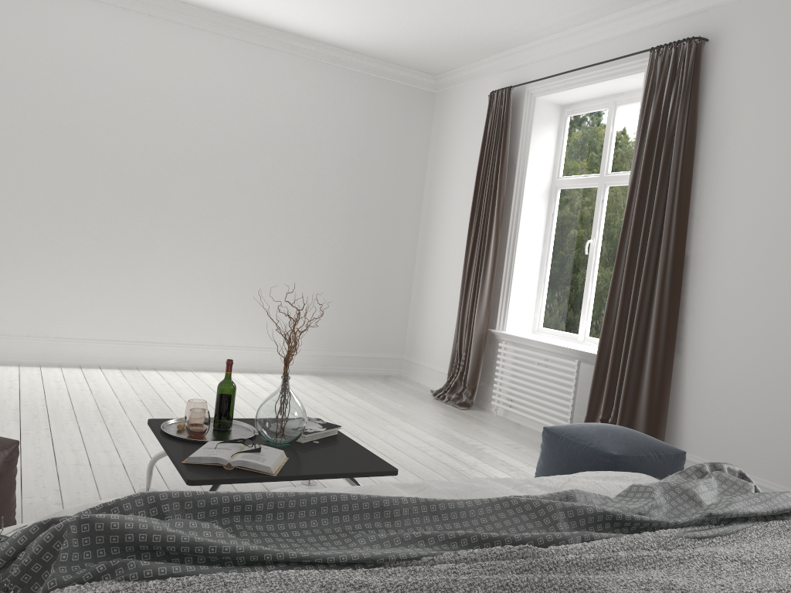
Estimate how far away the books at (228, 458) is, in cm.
254.3
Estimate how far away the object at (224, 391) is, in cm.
295.7
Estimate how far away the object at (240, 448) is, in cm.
254.6
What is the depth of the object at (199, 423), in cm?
280.5
